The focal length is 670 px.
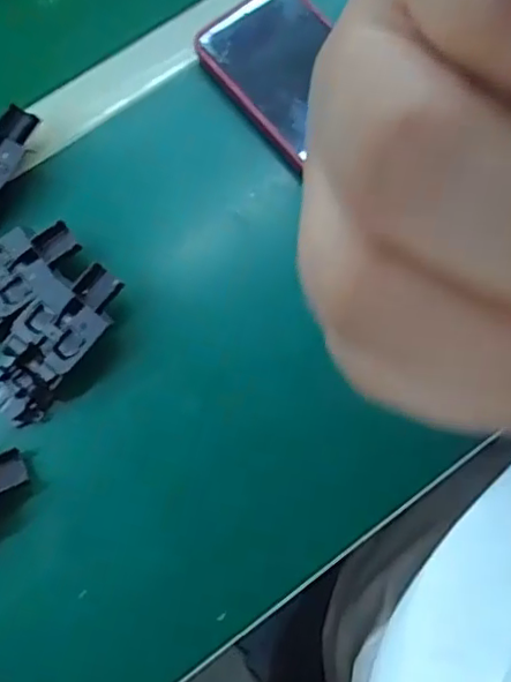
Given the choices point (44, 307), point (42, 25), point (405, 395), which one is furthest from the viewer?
point (42, 25)

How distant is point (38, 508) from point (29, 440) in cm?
3.7

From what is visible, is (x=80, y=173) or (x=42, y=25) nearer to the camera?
(x=80, y=173)

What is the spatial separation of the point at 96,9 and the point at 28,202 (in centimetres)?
19.8

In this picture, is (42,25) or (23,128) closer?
(23,128)

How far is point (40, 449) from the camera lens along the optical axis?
38.8 centimetres

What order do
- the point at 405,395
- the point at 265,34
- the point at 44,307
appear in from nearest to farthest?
the point at 405,395
the point at 44,307
the point at 265,34

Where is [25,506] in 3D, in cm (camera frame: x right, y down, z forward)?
(-12.7, 9.0, 38.2)

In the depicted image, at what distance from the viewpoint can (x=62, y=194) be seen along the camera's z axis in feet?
1.398

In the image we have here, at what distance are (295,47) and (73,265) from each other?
0.202 metres

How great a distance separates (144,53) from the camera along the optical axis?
43.3cm

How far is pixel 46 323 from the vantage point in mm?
375

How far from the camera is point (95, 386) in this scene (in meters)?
0.395

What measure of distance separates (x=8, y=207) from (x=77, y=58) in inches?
8.18

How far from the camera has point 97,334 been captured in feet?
1.224

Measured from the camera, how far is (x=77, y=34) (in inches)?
20.74

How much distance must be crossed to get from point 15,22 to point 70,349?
1.046 ft

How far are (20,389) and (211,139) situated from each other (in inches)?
7.71

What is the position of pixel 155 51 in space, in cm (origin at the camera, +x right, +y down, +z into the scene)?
(-6.8, -19.7, 43.4)

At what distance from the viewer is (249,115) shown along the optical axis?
0.413 metres

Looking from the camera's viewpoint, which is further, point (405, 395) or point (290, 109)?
point (290, 109)

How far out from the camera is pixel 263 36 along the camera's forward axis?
0.414m

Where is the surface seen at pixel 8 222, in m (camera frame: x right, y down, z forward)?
(-0.156, -0.075, 0.415)
